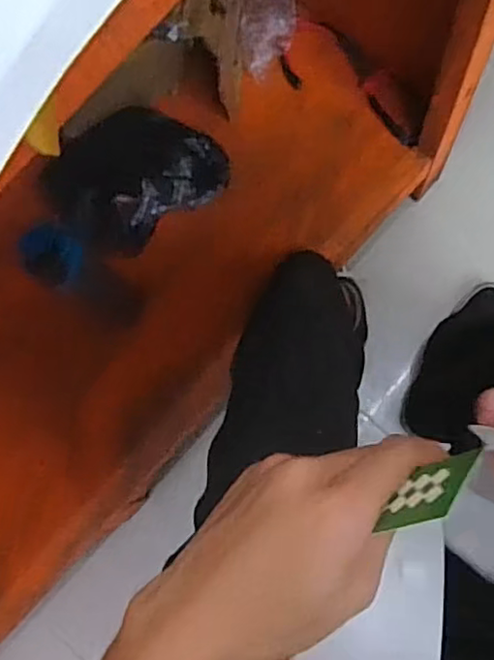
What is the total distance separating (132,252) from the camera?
0.948 m

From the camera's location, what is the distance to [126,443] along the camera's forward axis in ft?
2.958

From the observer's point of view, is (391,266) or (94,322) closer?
(94,322)

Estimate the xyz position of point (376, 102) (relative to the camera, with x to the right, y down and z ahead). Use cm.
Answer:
(19.4, -33.1, 95.3)

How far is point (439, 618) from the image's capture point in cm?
35.0

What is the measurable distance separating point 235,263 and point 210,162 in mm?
149

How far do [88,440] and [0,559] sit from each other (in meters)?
0.218

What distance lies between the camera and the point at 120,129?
0.907m

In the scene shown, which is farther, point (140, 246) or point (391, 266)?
point (391, 266)

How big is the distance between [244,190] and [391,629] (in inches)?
28.28

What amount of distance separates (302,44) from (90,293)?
0.481m

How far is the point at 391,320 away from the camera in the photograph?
3.915ft

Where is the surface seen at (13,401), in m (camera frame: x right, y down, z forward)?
(-0.339, 0.109, 0.949)

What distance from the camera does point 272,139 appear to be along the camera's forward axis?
3.231ft

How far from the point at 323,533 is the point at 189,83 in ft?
2.793

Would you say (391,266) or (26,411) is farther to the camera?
(391,266)

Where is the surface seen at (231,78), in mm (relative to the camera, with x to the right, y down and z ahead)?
(-19, -359, 964)

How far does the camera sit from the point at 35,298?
962 millimetres

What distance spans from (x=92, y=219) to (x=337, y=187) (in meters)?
0.349

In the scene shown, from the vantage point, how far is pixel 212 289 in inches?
36.74

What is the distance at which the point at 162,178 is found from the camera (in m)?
0.939
